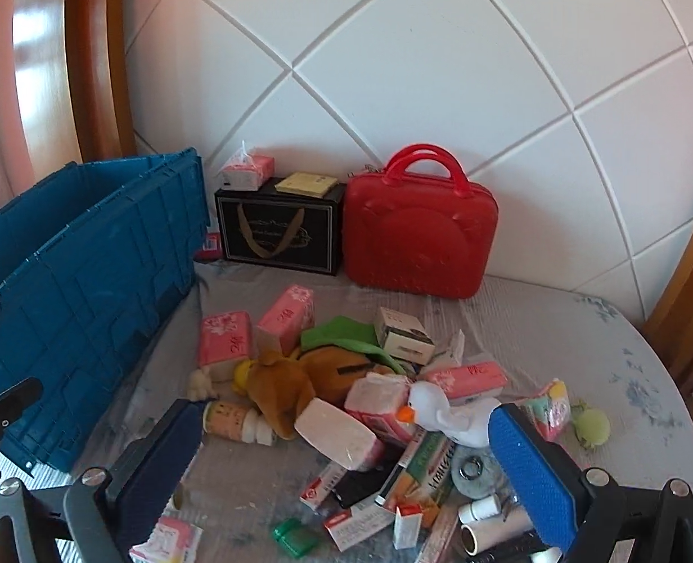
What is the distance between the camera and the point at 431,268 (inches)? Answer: Estimated at 25.9 inches.
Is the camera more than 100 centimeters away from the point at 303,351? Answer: nope
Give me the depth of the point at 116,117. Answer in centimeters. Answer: The depth is 64.4 centimeters.
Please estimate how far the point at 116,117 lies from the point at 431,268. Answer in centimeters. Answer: Just about 82.9 centimeters.
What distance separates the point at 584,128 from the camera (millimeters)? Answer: Somewhere near 564 millimeters.
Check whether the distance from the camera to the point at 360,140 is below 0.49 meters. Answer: nope
